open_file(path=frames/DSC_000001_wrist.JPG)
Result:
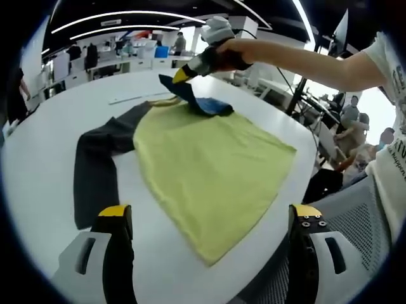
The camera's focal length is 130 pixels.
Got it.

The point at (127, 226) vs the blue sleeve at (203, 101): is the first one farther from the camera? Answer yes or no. no
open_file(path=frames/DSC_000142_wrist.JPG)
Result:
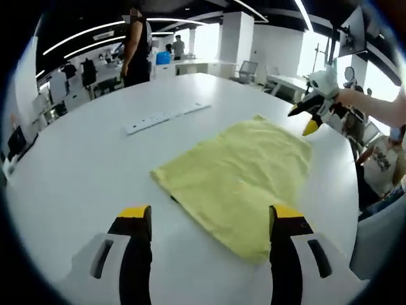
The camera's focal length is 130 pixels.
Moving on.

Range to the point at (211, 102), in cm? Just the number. 48.3
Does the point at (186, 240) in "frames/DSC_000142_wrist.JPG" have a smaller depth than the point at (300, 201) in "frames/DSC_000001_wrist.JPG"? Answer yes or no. yes
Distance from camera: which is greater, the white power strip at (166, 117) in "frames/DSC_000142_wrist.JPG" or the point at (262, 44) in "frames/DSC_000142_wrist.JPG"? point at (262, 44) in "frames/DSC_000142_wrist.JPG"
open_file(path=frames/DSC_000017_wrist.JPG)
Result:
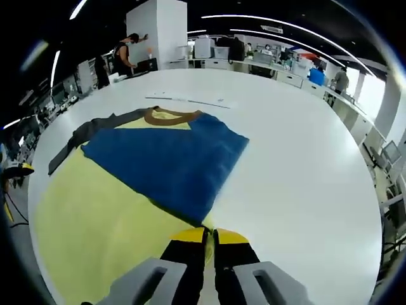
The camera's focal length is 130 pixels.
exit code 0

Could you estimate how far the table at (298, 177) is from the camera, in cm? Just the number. 16.3
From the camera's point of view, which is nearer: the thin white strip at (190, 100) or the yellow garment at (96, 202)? yellow garment
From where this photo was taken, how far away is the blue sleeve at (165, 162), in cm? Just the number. 17.7
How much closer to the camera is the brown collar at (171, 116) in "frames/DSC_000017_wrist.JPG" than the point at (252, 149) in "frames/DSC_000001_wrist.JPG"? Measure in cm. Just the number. 4.8
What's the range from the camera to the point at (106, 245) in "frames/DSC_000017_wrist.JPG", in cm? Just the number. 9.8
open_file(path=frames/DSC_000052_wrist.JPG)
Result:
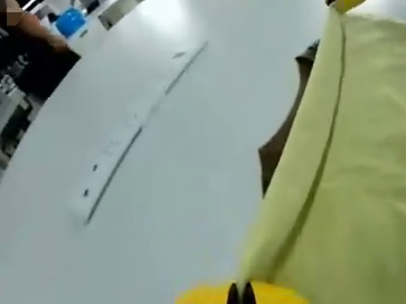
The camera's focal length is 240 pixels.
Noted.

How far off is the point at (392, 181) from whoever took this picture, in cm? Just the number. 11.9
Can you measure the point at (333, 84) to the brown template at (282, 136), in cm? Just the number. 7.1
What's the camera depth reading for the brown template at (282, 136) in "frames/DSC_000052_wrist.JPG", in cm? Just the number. 17.8
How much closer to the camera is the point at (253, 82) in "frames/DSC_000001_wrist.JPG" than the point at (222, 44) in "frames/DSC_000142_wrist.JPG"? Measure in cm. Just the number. 59.7
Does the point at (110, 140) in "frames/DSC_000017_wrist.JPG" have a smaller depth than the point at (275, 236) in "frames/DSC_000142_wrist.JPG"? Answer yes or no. no
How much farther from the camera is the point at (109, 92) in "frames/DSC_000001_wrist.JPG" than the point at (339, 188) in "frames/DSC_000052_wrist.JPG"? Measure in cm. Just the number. 30.2
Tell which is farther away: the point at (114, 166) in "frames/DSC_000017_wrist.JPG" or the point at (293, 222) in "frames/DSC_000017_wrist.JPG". point at (114, 166) in "frames/DSC_000017_wrist.JPG"
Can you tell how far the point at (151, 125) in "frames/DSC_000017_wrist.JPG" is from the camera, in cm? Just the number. 24.6
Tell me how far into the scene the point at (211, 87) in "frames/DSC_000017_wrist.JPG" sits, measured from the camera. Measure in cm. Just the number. 41.7
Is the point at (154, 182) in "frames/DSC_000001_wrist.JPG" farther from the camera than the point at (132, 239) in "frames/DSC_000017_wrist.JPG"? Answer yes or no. yes
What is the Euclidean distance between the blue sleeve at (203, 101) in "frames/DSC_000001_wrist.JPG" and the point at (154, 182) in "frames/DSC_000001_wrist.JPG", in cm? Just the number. 36.3
